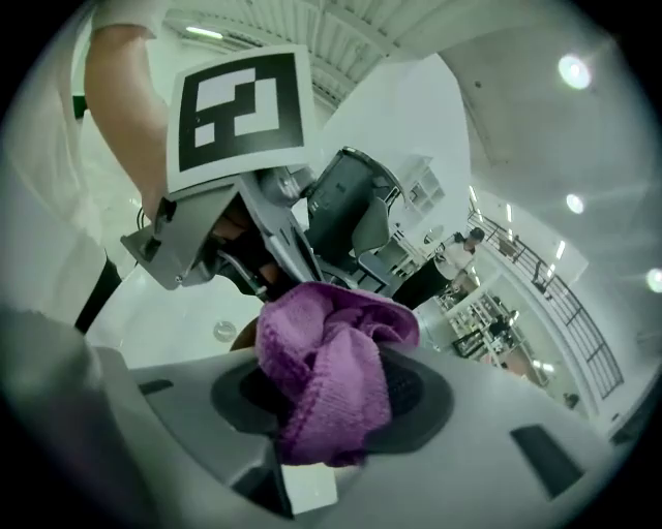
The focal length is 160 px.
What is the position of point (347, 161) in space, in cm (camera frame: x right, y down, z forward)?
(12.0, -79.7, 112.4)

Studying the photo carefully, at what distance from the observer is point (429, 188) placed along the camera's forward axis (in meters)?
2.175

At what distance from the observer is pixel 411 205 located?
7.644 ft

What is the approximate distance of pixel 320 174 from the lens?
5.065 feet

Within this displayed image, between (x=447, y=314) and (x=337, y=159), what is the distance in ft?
16.300

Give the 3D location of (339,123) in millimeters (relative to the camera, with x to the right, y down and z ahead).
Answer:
(78, -1392, 1271)

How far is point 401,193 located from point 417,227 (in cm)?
174.9

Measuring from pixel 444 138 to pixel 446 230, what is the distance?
190.7 centimetres

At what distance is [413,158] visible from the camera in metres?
1.897

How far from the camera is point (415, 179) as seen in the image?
6.139 feet

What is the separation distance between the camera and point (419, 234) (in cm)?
276.4

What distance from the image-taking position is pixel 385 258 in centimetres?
269.6

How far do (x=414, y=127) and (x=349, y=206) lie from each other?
1714 mm

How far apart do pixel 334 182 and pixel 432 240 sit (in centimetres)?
283.9

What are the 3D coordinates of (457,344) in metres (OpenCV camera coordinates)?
(2.769, 1.859, 2.619)

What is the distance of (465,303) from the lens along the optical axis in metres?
3.586

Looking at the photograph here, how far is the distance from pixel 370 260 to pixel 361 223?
308 millimetres

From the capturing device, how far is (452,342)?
2.652 meters
